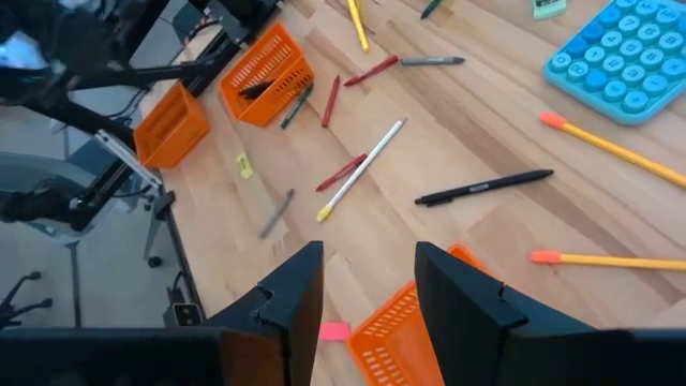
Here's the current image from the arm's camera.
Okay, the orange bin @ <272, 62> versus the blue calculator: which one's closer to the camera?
The blue calculator.
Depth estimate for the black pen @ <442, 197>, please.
Around 15.6 inches.
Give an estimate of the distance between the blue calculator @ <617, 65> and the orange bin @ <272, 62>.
Around 19.3 inches.
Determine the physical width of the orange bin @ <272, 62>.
Around 6.4 inches.
